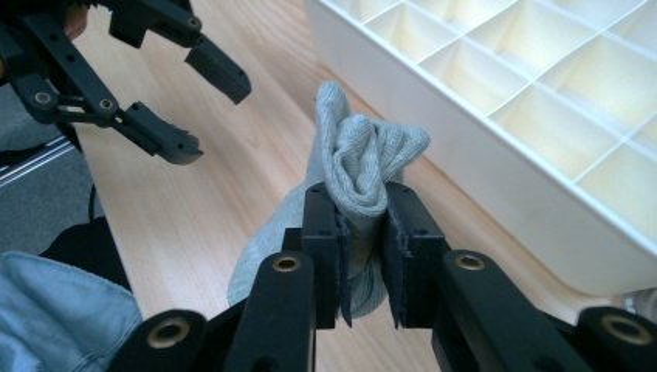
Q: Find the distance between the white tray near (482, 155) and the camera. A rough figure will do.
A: 177 mm
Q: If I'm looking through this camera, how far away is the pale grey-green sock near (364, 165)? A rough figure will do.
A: 93 mm
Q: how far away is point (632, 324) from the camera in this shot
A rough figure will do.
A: 54 mm
